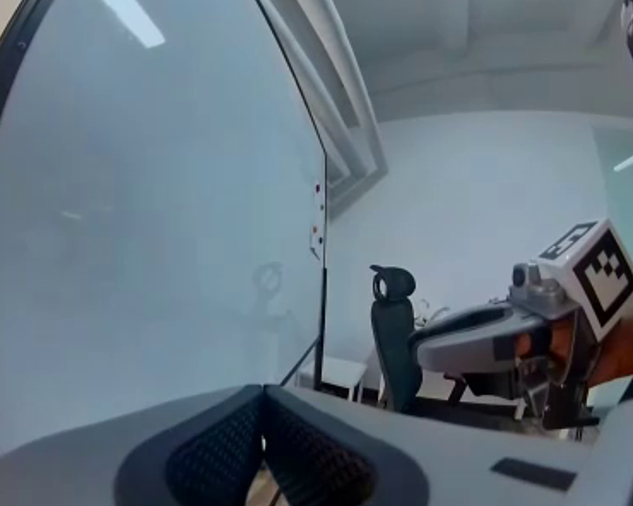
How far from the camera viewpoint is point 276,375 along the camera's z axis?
0.57 m

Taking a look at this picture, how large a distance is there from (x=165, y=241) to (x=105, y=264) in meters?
0.07

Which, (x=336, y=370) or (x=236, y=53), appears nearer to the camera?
(x=236, y=53)

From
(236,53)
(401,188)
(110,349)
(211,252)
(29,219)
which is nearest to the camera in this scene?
(29,219)

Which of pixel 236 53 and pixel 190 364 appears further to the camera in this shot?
pixel 236 53

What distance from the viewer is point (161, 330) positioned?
0.721 feet

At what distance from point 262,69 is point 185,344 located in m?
0.54

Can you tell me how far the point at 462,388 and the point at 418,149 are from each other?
173.7cm

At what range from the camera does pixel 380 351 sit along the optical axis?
0.99 m

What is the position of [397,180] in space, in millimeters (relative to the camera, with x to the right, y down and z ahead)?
(666, -583, 2088)

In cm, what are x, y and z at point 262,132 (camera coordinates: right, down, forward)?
(-9.7, -23.7, 47.0)

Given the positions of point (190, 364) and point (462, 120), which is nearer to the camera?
point (190, 364)

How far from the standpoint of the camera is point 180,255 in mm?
250

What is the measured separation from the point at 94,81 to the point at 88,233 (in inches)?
4.92

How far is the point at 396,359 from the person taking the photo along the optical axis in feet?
3.29

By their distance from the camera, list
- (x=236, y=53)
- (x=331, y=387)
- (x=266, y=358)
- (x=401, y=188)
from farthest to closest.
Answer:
(x=401, y=188), (x=331, y=387), (x=266, y=358), (x=236, y=53)

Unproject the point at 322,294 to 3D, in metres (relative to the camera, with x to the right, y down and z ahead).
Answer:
(0.030, 0.188, 1.164)

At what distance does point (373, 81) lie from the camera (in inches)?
86.53

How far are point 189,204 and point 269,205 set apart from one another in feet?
0.84

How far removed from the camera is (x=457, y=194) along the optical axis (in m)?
1.93

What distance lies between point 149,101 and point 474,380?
15.97 inches

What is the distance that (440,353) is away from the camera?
0.606 feet

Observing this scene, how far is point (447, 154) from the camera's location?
1976mm
